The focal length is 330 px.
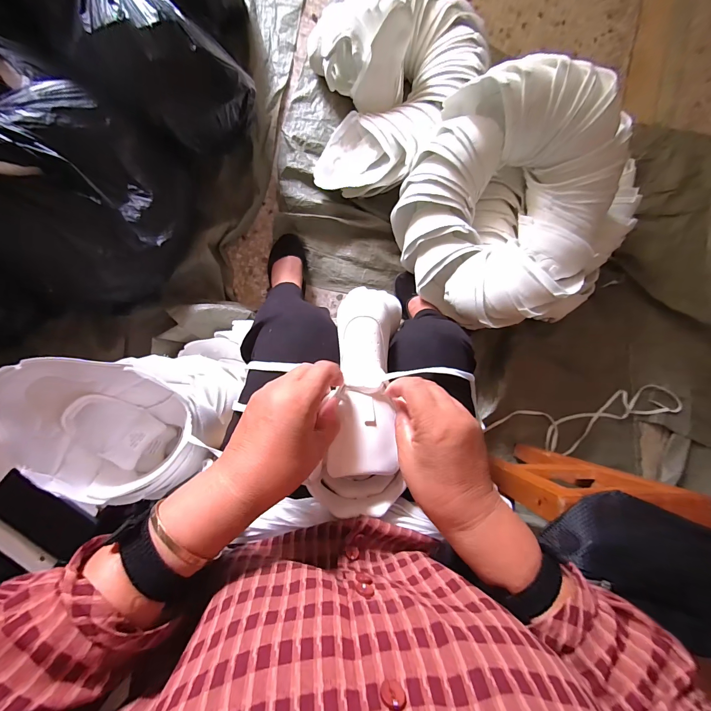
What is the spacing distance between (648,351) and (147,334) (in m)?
1.37

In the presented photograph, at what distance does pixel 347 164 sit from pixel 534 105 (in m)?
0.42

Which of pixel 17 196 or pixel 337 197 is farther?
pixel 337 197

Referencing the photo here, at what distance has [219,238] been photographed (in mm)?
806

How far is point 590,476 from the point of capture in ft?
2.03

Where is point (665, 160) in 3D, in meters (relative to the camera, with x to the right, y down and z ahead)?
(0.937, -0.588, 1.002)

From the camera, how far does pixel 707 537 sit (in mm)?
404

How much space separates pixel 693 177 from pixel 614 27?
52.3 centimetres

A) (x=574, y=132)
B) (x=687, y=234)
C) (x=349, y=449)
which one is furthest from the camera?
(x=687, y=234)

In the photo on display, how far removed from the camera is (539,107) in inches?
24.52

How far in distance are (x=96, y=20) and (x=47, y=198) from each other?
30.5cm

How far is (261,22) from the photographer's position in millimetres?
903

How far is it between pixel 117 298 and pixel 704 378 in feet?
5.21

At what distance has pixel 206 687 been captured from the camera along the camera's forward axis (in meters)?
0.17

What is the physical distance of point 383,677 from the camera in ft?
0.57

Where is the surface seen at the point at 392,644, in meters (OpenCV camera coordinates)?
(0.021, 0.166, 0.190)

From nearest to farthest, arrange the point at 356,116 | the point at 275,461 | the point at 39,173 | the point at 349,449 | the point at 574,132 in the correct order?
the point at 275,461, the point at 349,449, the point at 39,173, the point at 574,132, the point at 356,116

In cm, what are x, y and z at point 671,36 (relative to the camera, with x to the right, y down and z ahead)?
(100.0, -100.8, 104.8)

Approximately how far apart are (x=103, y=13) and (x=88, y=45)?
0.06 meters

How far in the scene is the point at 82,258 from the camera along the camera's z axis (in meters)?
0.62

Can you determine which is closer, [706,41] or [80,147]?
[80,147]

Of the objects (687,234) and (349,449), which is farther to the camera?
(687,234)

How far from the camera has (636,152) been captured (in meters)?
0.99
